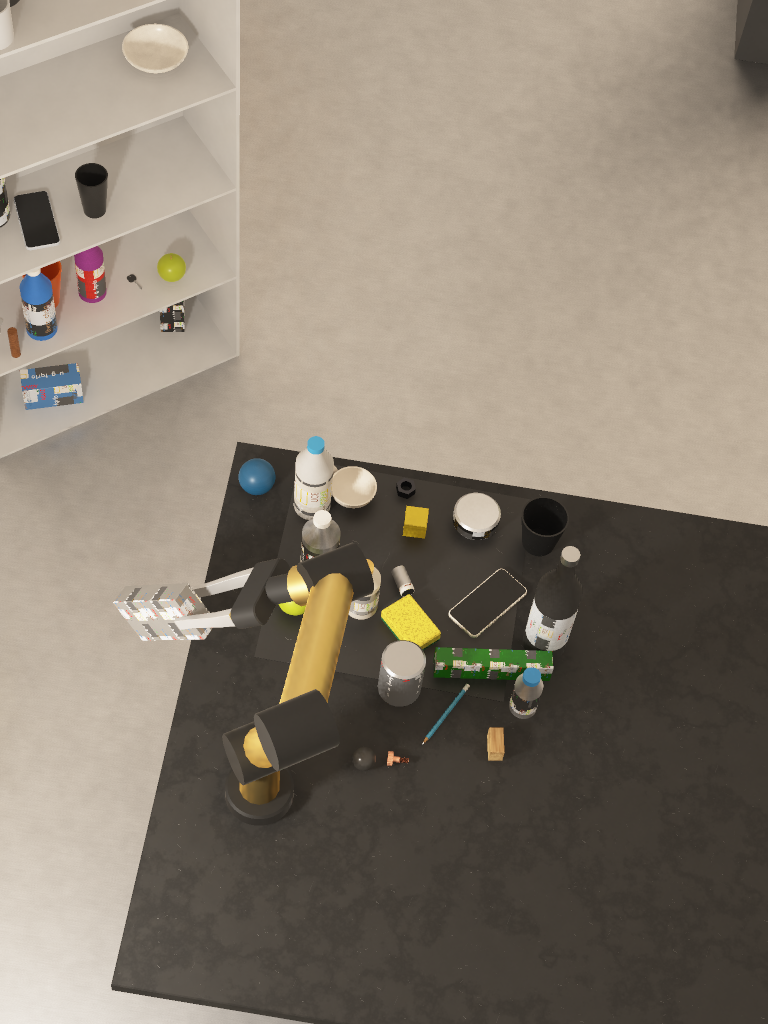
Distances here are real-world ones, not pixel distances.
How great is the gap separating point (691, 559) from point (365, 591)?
0.758 metres

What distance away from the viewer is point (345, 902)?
9.364 ft

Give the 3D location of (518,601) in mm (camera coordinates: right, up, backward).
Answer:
(239, -159, -3171)

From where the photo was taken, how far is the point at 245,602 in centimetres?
282.4

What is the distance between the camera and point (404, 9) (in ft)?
16.586

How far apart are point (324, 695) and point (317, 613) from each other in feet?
0.543

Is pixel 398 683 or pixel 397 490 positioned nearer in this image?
pixel 398 683

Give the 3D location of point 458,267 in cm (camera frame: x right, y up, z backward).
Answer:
(19.0, 62.4, -455.9)

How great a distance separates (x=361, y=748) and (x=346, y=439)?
1.407 metres

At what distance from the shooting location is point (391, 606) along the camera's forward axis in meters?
3.119

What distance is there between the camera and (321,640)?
2.609 m

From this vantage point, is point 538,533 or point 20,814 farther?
point 20,814

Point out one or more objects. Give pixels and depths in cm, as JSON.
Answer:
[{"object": "box", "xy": [490, 663], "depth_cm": 304.9}, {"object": "bowl", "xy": [353, 487], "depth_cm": 327.3}]

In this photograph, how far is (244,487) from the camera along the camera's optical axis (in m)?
3.221

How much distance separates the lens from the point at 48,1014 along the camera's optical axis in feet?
11.394

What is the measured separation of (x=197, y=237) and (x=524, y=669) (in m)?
1.580

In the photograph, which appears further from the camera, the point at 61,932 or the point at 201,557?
the point at 201,557

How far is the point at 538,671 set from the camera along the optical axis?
2.969m
